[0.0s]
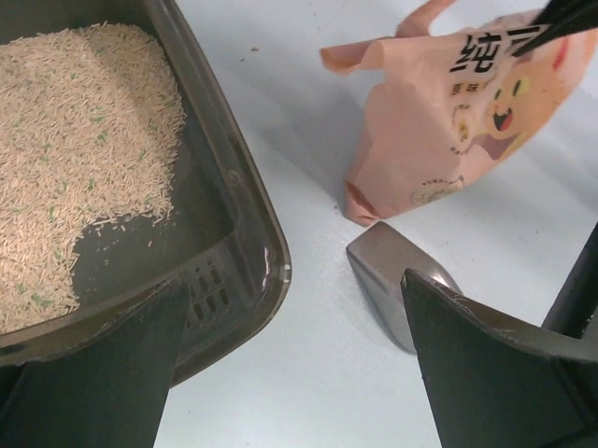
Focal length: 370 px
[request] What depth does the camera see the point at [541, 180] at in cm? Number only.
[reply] 42.7
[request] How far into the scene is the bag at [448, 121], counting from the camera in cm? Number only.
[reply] 25.2
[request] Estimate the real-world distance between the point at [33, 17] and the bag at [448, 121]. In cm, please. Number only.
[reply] 37.9
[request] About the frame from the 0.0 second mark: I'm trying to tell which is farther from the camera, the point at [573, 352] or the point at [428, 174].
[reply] point at [428, 174]
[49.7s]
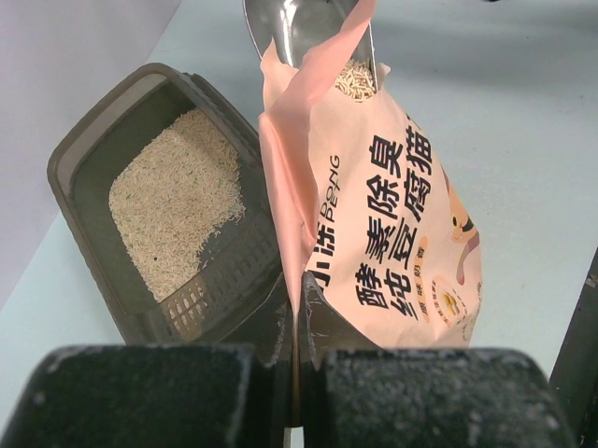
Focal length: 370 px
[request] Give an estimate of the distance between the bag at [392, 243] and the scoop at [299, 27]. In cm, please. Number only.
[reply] 14.1
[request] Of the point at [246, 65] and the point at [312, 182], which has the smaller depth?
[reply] point at [312, 182]
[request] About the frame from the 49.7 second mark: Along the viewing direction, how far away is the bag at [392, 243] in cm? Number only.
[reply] 20.6
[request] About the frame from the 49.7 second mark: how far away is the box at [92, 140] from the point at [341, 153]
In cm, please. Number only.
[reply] 45.3
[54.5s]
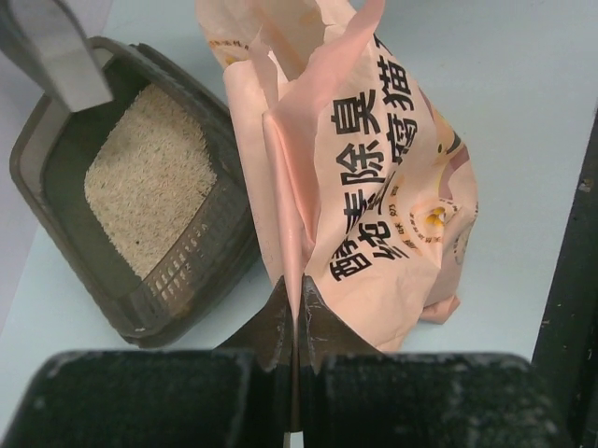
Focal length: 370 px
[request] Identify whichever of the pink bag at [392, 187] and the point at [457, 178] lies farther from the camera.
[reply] point at [457, 178]
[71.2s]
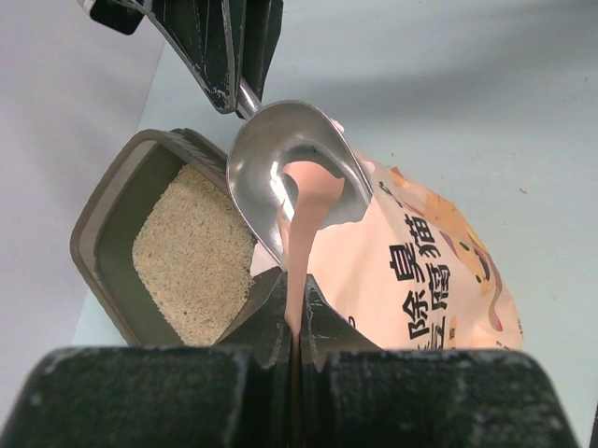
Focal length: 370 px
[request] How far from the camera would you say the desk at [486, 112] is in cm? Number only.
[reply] 38.5
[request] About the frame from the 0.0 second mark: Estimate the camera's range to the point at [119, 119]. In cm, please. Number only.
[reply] 34.6
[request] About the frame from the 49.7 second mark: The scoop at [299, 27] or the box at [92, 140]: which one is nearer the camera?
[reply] scoop
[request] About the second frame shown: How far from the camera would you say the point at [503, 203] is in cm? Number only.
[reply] 37.4
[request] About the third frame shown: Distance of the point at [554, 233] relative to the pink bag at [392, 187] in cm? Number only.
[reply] 19.6
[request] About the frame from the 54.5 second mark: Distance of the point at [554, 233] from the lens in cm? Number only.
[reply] 30.1
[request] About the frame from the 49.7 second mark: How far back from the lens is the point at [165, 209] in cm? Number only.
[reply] 51.7
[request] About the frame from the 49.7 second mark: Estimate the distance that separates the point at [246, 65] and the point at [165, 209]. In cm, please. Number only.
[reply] 24.9
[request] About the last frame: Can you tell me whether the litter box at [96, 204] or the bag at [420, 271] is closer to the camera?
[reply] bag
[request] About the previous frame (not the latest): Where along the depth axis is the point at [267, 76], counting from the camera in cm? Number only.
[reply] 16.2
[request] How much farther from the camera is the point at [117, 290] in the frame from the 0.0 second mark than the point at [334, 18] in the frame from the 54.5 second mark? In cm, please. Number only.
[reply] 15.0
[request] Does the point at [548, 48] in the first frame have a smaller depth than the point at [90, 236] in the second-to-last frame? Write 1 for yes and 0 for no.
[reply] 1
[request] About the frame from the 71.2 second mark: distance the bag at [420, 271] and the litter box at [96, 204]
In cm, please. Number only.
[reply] 45.6
